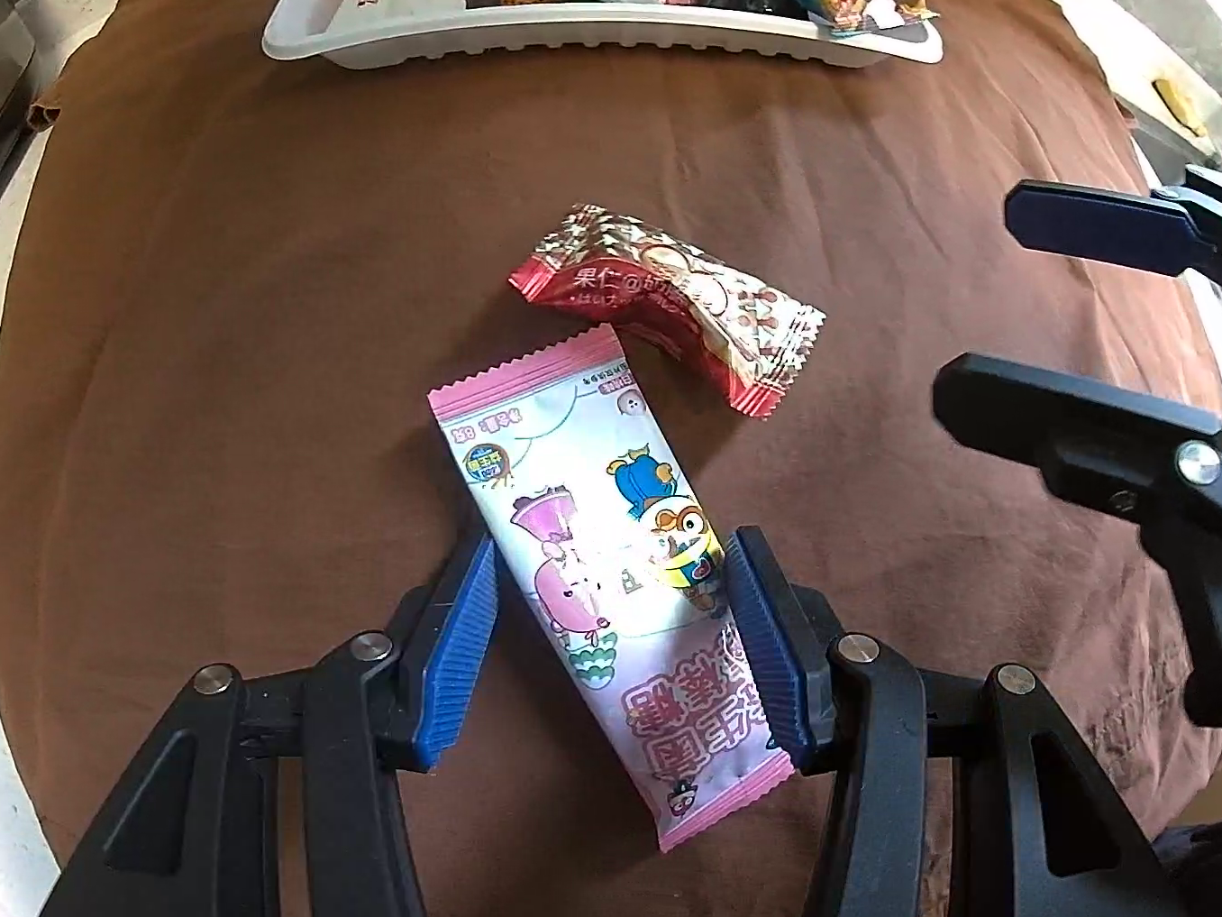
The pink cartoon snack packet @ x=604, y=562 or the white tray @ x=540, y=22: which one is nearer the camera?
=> The pink cartoon snack packet
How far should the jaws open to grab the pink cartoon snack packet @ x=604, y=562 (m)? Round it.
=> 0.04 meters
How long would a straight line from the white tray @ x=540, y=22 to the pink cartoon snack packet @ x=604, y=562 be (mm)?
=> 162 millimeters
